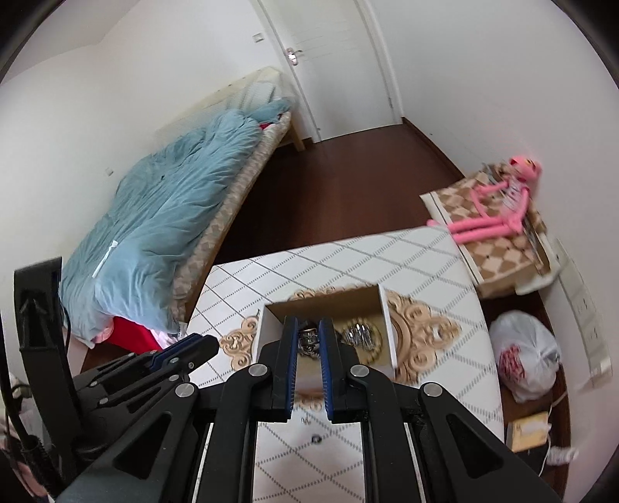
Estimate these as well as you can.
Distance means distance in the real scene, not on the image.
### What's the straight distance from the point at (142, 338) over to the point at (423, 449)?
Somewhere around 809 mm.

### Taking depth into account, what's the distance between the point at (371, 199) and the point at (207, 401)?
It's about 1363 mm.

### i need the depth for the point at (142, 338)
Around 600 mm.

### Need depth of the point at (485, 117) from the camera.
Around 605 mm.

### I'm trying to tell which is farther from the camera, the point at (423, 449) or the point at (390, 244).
The point at (390, 244) lies farther out.

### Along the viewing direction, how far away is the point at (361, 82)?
1695 mm, roughly.

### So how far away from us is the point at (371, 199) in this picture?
1300 mm.

